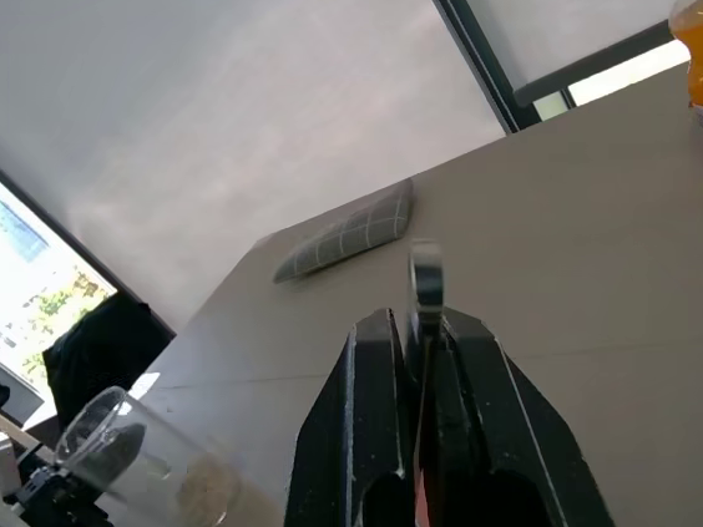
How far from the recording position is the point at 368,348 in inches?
3.06

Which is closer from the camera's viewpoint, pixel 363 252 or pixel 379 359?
pixel 379 359

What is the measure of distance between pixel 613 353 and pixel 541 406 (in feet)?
0.858

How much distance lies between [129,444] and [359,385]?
358 millimetres

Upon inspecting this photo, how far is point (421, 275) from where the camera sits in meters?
0.073

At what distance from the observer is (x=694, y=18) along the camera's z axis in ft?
0.956

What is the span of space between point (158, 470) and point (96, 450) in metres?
0.050

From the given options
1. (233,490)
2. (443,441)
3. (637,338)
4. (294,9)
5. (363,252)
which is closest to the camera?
(443,441)

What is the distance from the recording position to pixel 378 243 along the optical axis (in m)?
0.608

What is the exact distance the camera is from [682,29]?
11.70 inches

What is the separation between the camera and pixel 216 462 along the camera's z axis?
16.36 inches

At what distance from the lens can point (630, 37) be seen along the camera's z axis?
641 millimetres

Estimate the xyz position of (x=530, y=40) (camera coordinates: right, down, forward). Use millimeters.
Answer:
(261, -326, 715)

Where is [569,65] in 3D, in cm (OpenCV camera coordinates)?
(31.4, -28.6, 70.5)

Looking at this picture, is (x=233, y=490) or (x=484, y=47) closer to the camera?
(x=233, y=490)

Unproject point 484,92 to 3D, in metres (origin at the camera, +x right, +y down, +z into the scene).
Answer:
(0.211, -0.271, 0.779)

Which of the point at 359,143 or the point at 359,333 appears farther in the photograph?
the point at 359,143

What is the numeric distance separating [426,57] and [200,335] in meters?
0.591

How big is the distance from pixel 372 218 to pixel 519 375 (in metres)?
0.550

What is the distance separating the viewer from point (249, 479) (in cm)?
40.8

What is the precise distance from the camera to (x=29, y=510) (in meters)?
0.345

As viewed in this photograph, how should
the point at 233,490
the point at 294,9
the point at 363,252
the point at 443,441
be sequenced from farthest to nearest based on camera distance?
the point at 294,9 > the point at 363,252 > the point at 233,490 > the point at 443,441

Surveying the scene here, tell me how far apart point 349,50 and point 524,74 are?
0.308 meters
